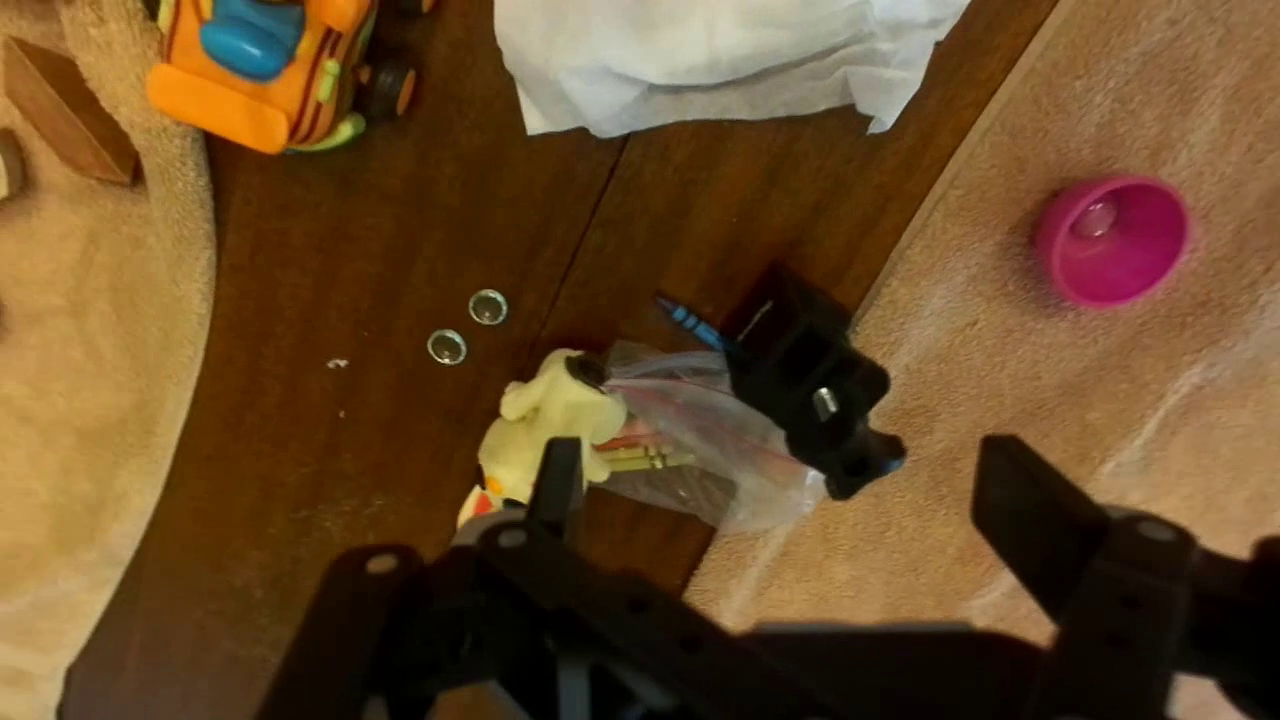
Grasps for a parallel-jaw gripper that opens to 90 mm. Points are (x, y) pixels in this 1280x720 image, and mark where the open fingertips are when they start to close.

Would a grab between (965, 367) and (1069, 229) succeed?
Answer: No

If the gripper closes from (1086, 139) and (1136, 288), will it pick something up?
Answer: Yes

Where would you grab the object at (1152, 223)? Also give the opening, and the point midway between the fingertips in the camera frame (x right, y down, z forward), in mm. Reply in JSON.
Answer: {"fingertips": [[1032, 300], [1154, 149]], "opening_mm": 81, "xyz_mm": [208, -64, 343]}

